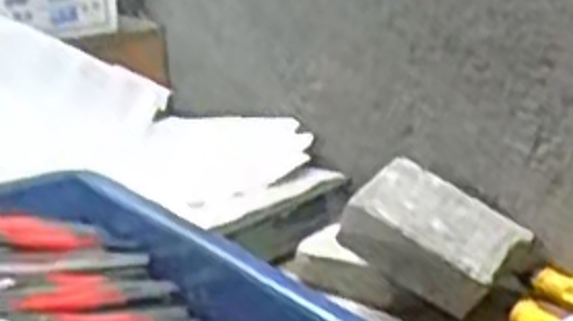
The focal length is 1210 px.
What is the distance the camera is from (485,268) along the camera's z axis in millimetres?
564

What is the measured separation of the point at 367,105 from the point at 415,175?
87 millimetres

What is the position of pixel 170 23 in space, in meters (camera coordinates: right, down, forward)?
(-0.077, -0.091, 0.812)

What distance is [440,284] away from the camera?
572 millimetres

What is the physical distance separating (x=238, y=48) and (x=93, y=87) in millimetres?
177

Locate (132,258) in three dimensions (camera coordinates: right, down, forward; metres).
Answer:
(-0.065, 0.042, 0.523)

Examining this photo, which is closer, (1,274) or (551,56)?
(1,274)

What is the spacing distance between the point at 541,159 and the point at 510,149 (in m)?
0.019

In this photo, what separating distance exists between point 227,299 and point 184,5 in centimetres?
34.4

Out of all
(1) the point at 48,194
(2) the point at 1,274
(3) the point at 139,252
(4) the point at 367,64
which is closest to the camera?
(2) the point at 1,274

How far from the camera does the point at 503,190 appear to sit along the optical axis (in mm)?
614

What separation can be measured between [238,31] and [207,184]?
0.445 ft

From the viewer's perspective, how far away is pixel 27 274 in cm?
48.3

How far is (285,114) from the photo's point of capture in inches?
28.93

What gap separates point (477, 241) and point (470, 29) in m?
0.110

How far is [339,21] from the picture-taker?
693 mm

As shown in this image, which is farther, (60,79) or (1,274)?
(60,79)

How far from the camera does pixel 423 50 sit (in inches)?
25.25

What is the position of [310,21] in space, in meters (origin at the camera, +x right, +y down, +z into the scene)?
(0.014, -0.081, 0.711)

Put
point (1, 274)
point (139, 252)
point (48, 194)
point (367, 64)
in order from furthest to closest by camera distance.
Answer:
1. point (367, 64)
2. point (48, 194)
3. point (139, 252)
4. point (1, 274)

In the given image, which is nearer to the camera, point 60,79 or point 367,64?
point 60,79

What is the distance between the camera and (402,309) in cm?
61.5

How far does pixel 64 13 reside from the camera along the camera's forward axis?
0.790 meters
